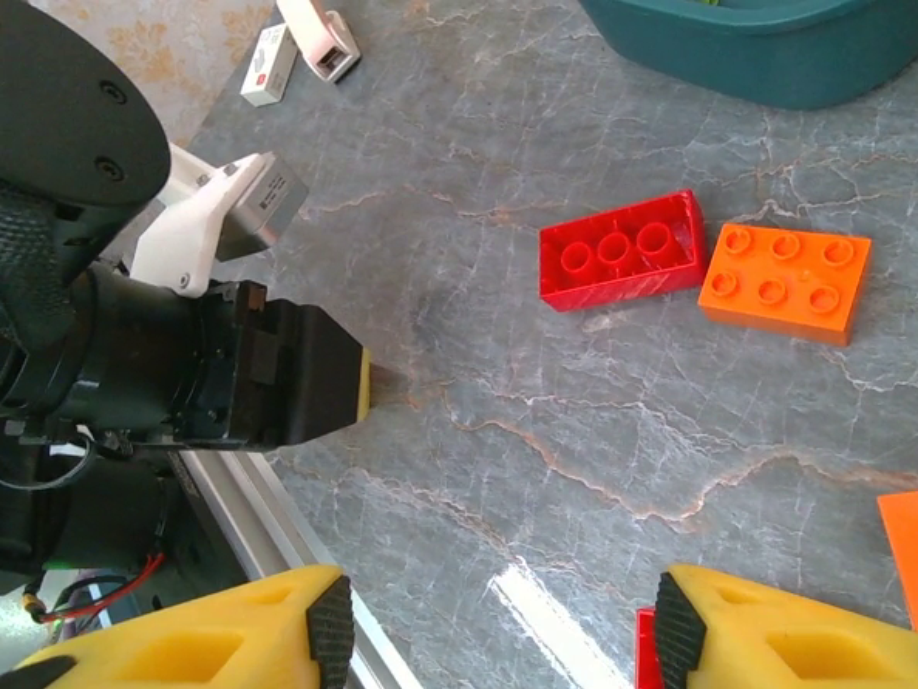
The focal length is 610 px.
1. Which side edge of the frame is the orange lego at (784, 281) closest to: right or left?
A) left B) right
B)
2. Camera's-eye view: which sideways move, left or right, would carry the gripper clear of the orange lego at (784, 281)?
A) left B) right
A)
